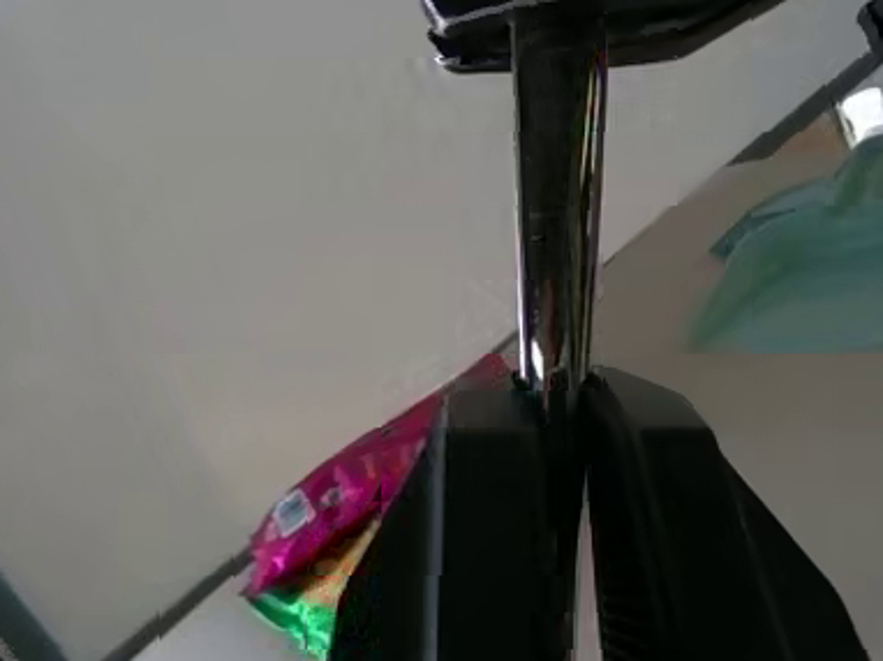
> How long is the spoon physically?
41 millimetres
